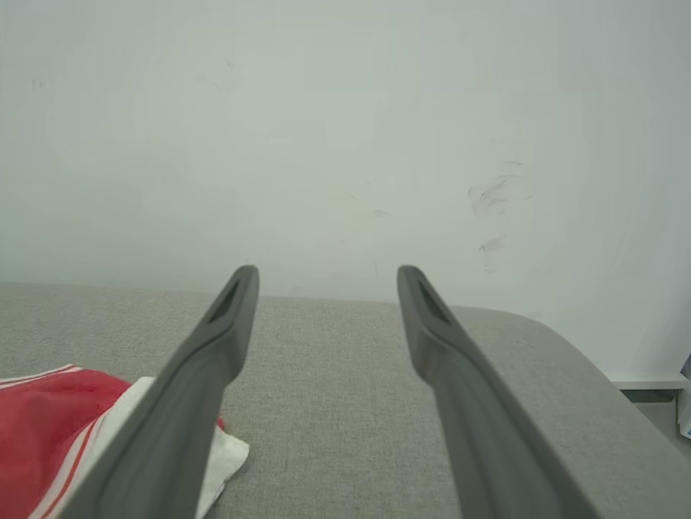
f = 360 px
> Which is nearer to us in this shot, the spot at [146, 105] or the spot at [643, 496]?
the spot at [643, 496]
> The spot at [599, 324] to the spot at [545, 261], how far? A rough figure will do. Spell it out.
twenty centimetres
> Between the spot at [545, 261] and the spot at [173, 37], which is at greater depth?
the spot at [545, 261]
